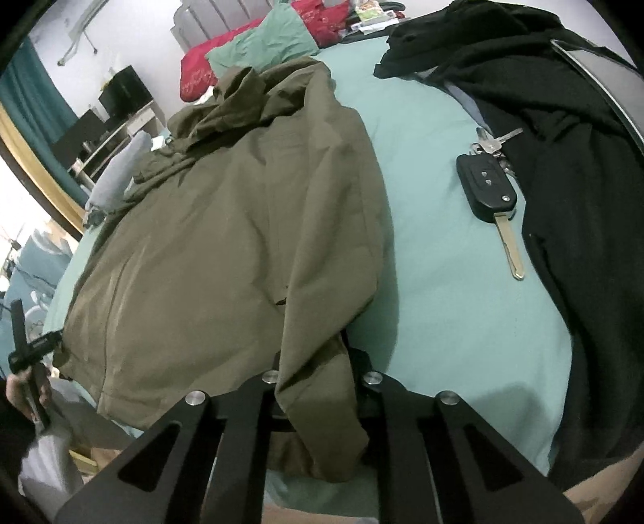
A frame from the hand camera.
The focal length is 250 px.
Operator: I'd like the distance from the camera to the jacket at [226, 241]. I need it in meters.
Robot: 0.187 meters.
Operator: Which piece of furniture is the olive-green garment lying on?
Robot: A bed
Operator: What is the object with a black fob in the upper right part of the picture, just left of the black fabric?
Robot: A set of keys
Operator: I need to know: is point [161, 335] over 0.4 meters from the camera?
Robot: No.
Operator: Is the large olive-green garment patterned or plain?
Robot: Plain
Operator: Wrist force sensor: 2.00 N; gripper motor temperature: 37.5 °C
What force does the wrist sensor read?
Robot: 2.00 N
